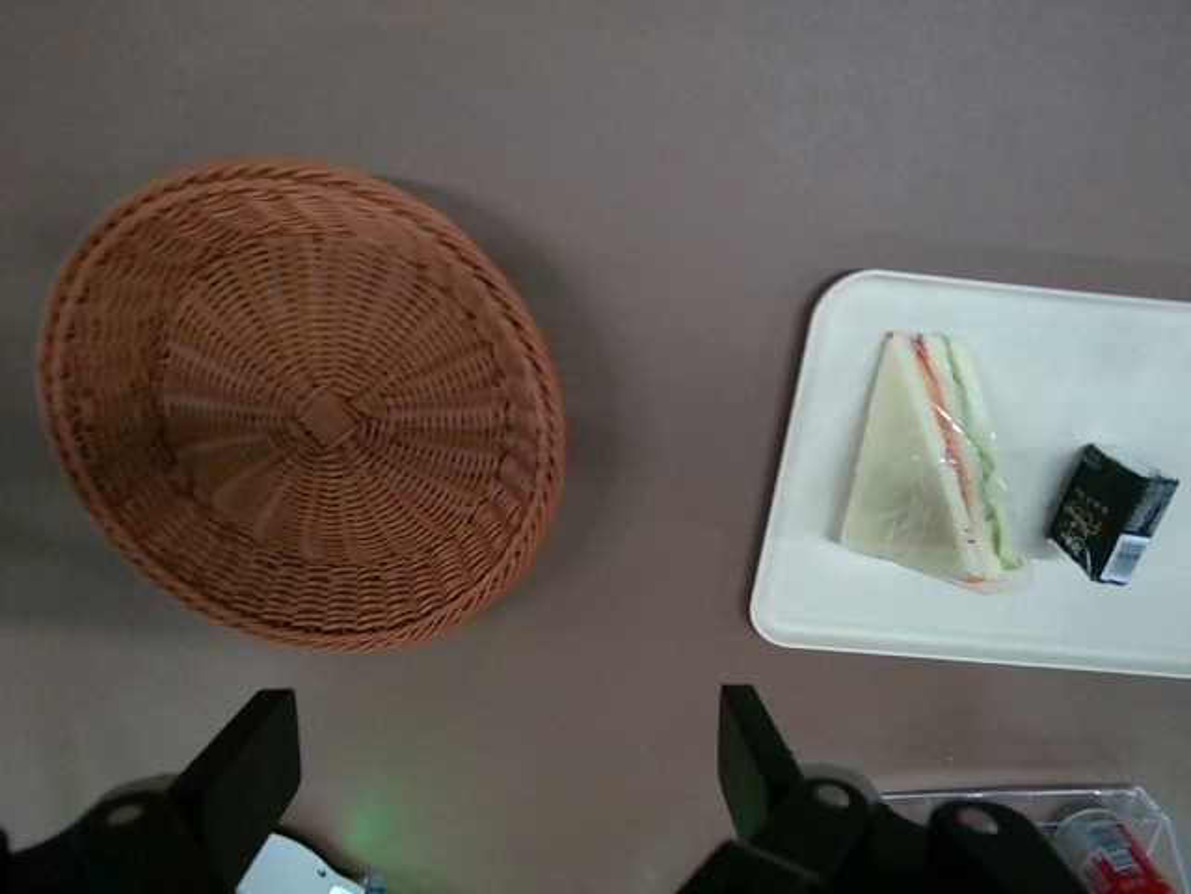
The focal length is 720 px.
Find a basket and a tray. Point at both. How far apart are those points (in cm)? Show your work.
Basket: pixel (304, 405), depth ≈ 44.2 cm
Tray: pixel (1082, 367), depth ≈ 44.7 cm
Gap in the image plane ≈ 48.3 cm
Depth gap = 44.7 − 44.2 = 0.5 cm
Total distance = √(gap in the image plane² + depth gap²) = √(48.3² + 0.5²) = 48.3 cm
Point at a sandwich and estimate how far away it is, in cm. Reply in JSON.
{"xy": [927, 511], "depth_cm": 40.4}
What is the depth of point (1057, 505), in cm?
48.5
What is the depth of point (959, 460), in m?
0.403
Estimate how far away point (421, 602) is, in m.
0.465
